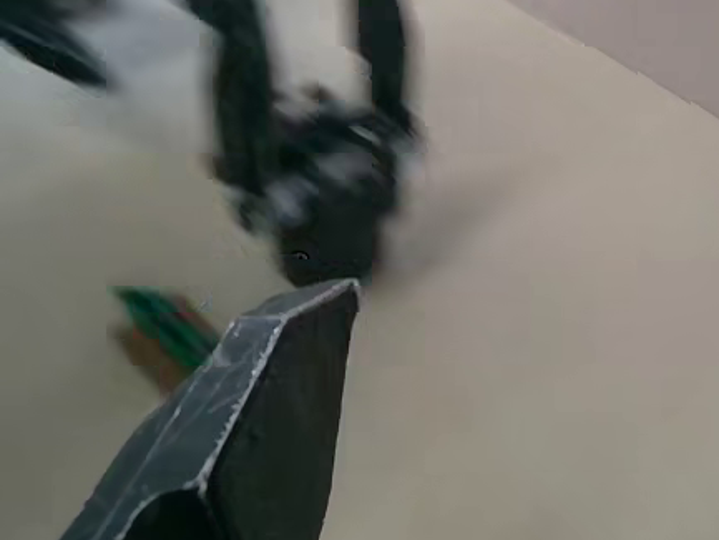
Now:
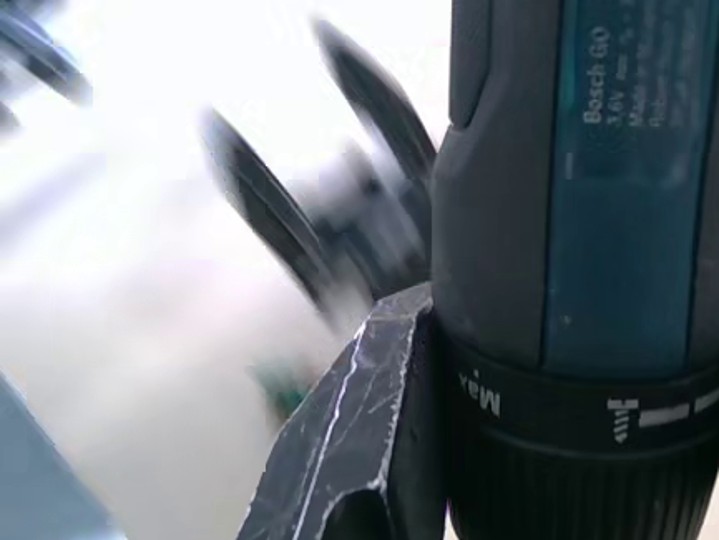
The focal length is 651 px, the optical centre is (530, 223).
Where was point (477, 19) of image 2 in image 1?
moved
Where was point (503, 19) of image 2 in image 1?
moved
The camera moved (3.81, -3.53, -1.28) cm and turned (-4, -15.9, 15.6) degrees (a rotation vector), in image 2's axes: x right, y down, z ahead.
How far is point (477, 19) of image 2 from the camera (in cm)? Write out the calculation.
In image 1: it moved, so can't triangulate
Estimated depth ≈ 6.3 cm
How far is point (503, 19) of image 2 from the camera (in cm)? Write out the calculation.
In image 1: it moved, so can't triangulate
Estimated depth ≈ 6.1 cm
